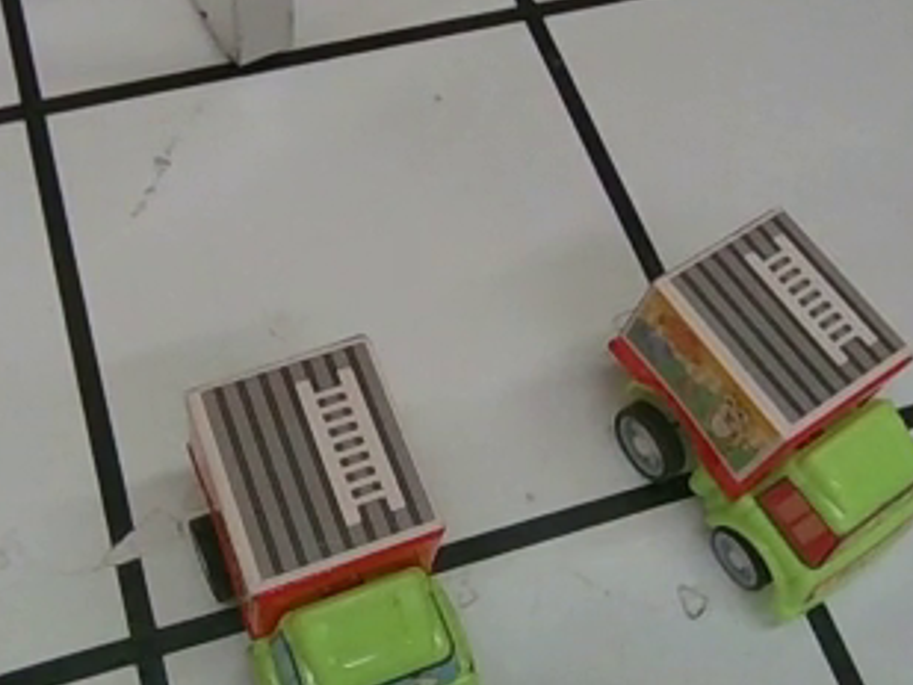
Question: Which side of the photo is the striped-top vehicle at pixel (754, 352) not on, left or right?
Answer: left

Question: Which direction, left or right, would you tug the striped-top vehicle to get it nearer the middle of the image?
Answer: left

